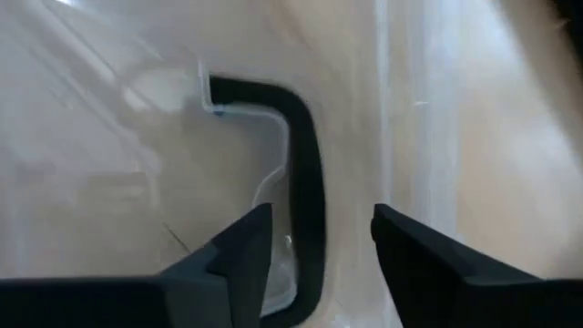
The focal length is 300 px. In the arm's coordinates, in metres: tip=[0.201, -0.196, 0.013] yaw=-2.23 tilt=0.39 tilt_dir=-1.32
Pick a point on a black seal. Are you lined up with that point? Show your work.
Black seal: at (305, 183)
Going straight down, the gripper lands at: (308, 204)
Offset right in the picture ≈ -0.001 m
Offset up in the picture ≈ 0.009 m
Picture right, in the arm's axes = (cos(yaw), sin(yaw)) = (cos(-2.23), sin(-2.23)) = (-0.612, -0.790)
Picture up, in the arm's axes = (-sin(yaw), cos(yaw)) = (0.790, -0.612)
Move = offset right × picture right + offset up × picture up = -0.001 × (-0.612, -0.790) + 0.009 × (0.790, -0.612) = (0.008, -0.005) m
New position = tip + move = (0.201, -0.196) + (0.008, -0.005) = (0.209, -0.201) m
Distance to move = √(0.008² + (-0.005)²) = 0.009 m
Lined up (within 0.02 m)? 0.009 < 0.02, so yes
